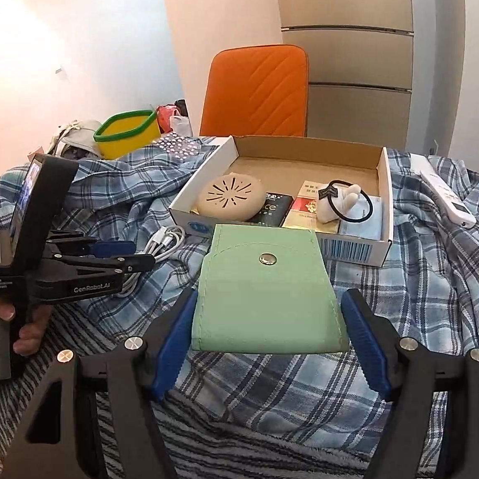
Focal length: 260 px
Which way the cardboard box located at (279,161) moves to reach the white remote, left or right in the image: right.
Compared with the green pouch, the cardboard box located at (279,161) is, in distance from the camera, farther.
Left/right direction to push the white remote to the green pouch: left.
